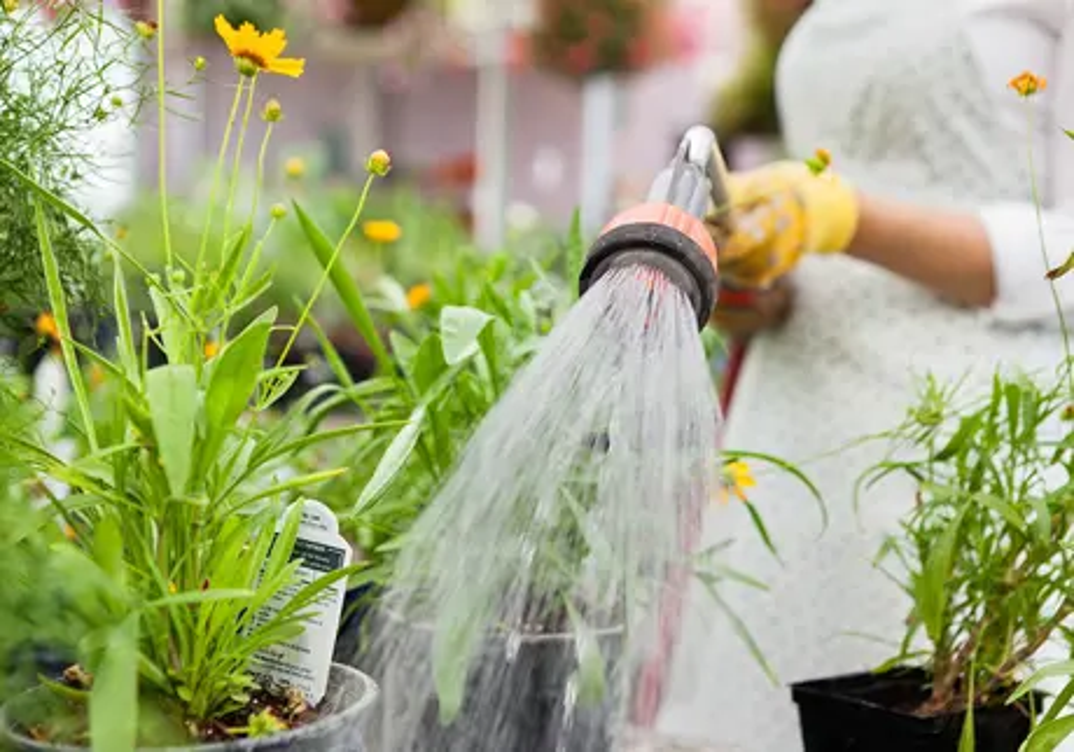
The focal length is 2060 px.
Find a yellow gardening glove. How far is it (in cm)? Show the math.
Location: (783, 220)
Edge pixels: (720, 253), (851, 188)
Span in pixels = sqrt((851 - 720)**2 + (253 - 188)**2) = 146 px
Real span ~ 10.1 cm
Depth = focal length * real span / span in pixels = 2060 * 10.1 / 146 = 142.5 cm
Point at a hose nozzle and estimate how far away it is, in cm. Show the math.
Location: (671, 225)
Edge pixels: (582, 293), (715, 136)
Span in pixels = sqrt((715 - 582)**2 + (293 - 136)**2) = 206 px
Real span ~ 10.2 cm
Depth = focal length * real span / span in pixels = 2060 * 10.2 / 206 = 102.0 cm
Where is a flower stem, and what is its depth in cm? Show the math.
Location: (218, 173)
Edge pixels: (197, 276), (241, 78)
Span in pixels = sqrt((241 - 197)**2 + (276 - 78)**2) = 203 px
Real span ~ 9.8 cm
Depth = focal length * real span / span in pixels = 2060 * 9.8 / 203 = 99.4 cm
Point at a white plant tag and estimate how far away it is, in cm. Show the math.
Location: (323, 613)
Edge pixels: (295, 687), (328, 507)
Span in pixels = sqrt((328 - 295)**2 + (687 - 507)**2) = 183 px
Real span ~ 8.8 cm
Depth = focal length * real span / span in pixels = 2060 * 8.8 / 183 = 99.1 cm
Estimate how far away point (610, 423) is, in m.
0.996
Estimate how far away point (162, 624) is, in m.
0.938
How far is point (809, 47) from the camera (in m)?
1.653
